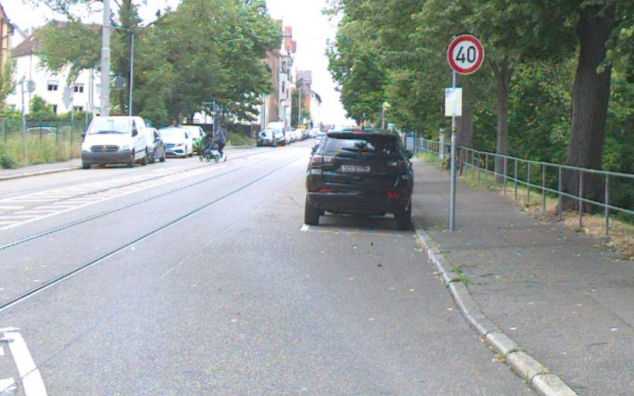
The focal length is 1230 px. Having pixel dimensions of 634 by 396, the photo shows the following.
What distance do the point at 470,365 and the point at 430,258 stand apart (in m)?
7.29

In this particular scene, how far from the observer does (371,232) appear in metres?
19.6

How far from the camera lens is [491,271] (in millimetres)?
13688

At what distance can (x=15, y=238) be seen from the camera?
55.1 ft

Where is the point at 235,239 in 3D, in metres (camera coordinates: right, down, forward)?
(-1.13, 0.55, 17.39)

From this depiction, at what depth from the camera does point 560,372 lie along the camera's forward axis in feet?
25.1

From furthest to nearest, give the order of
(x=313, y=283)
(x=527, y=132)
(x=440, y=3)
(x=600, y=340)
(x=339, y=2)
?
(x=527, y=132) → (x=339, y=2) → (x=440, y=3) → (x=313, y=283) → (x=600, y=340)

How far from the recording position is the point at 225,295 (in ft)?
38.2

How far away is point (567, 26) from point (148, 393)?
16735 mm

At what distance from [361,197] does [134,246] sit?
5.01 metres

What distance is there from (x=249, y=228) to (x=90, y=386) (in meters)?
11.9

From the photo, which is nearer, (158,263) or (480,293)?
(480,293)

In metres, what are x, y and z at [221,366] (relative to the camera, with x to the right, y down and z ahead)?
(-0.62, 1.05, 8.13)

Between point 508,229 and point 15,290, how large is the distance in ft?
32.6

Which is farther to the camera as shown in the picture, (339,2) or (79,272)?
(339,2)

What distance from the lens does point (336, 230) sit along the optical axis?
19.8 m

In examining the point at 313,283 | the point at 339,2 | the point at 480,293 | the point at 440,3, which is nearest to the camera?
the point at 480,293

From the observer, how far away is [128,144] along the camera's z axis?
46.1 metres

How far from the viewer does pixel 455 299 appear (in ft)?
38.7

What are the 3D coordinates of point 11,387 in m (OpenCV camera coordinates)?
(-1.80, 1.06, 7.44)

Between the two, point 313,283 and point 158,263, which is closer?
point 313,283

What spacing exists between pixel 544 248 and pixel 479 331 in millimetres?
6552

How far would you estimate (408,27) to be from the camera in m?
34.1
